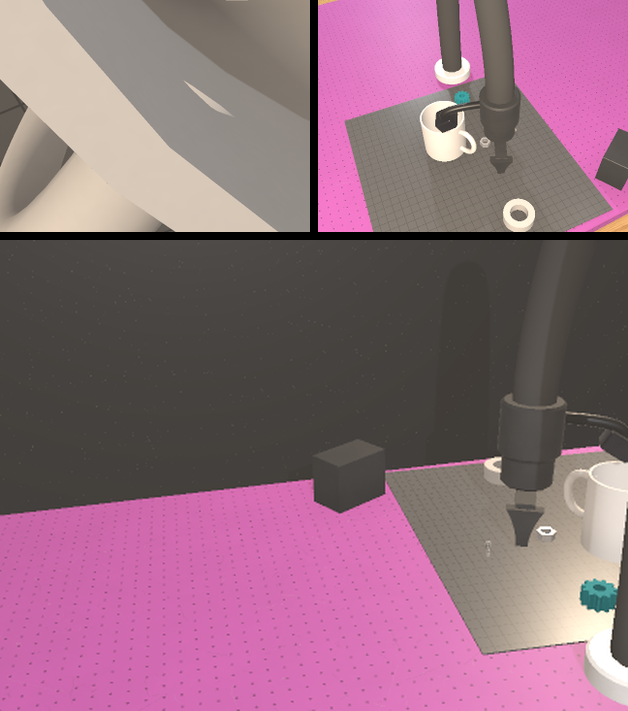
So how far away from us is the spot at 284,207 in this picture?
22 mm.
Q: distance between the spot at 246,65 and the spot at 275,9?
42 mm.
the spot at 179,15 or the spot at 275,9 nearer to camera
The spot at 179,15.
